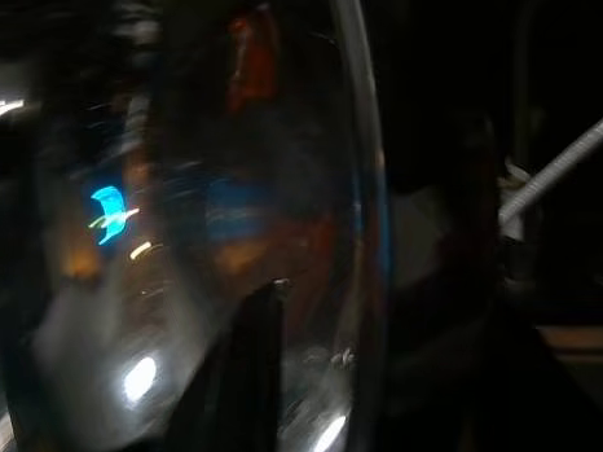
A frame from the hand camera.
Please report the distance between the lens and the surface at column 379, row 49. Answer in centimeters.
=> about 6.0 centimeters
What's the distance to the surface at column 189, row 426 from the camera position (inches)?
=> about 2.8 inches
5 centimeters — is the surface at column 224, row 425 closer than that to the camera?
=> no
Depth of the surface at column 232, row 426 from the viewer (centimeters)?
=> about 7.1 centimeters
